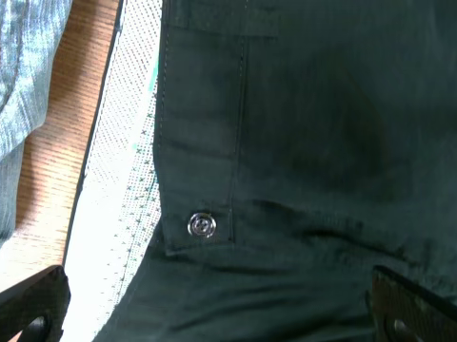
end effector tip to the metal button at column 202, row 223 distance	0.08 metres.
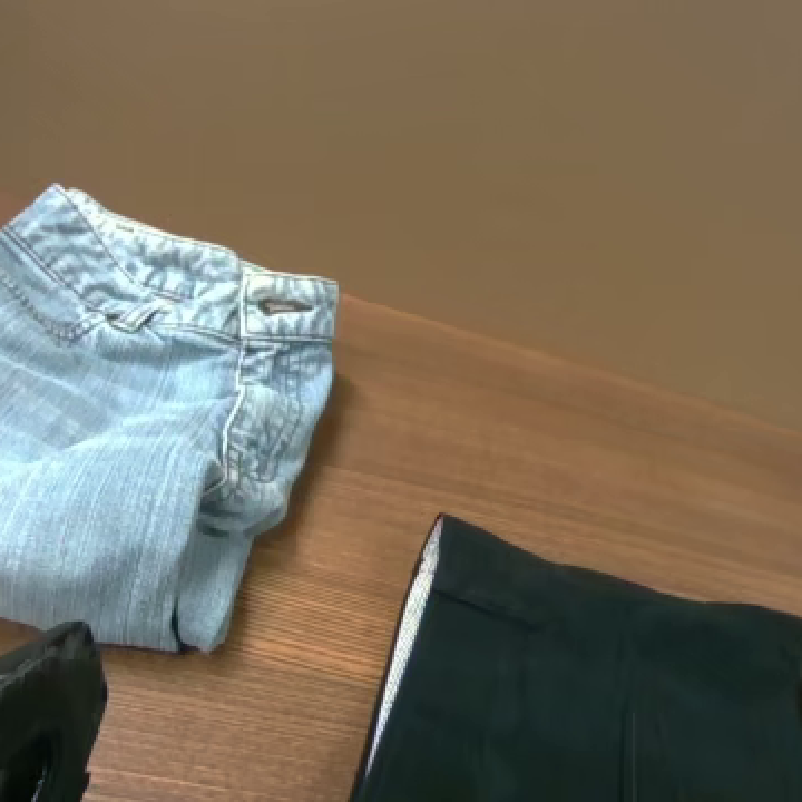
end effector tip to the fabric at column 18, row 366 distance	0.34 metres.
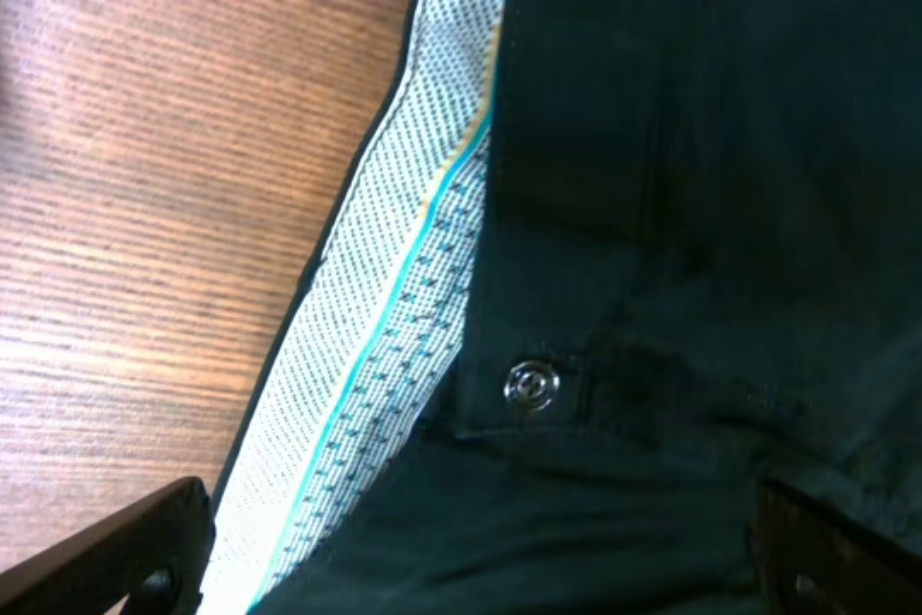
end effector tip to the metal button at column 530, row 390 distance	0.07 metres.
